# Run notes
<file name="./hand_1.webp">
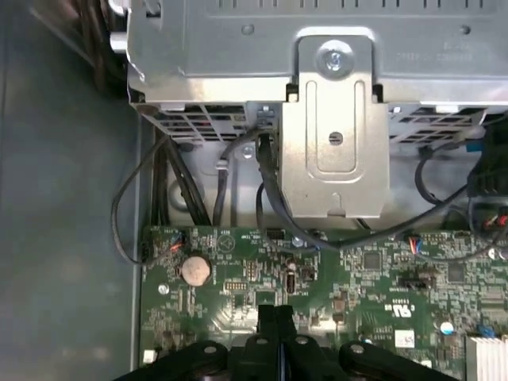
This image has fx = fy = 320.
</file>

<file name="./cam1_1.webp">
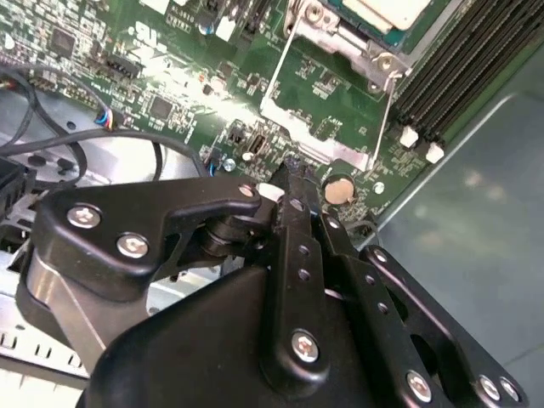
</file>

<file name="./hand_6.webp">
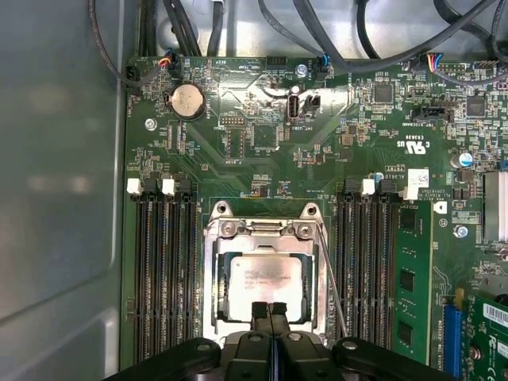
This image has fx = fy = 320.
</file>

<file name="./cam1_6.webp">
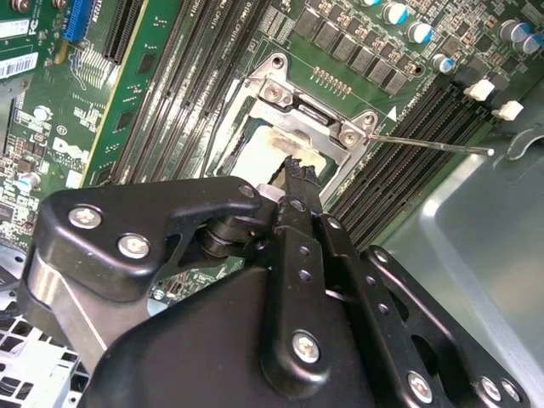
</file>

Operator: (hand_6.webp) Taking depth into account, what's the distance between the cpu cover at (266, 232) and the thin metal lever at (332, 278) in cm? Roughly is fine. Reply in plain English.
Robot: The vector from the cpu cover at (266, 232) to the thin metal lever at (332, 278) has a length of 5 centimeters.
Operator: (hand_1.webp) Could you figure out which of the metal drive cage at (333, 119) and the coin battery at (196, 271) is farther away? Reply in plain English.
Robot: Checking the metal drive cage at (333, 119) against the coin battery at (196, 271), the farther from the camera turns out to be the coin battery.
